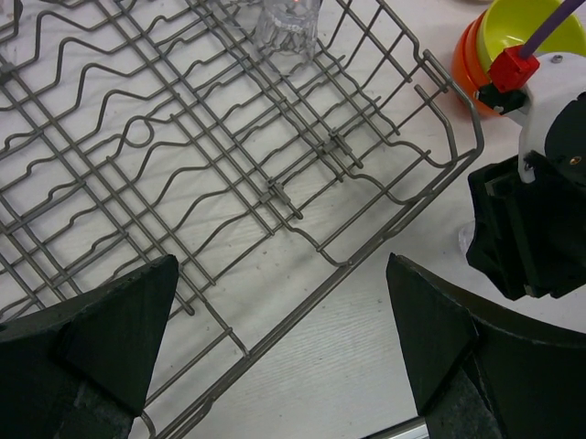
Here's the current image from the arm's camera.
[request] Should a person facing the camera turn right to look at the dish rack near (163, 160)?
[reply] yes
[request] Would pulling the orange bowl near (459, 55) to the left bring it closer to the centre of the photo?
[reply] yes
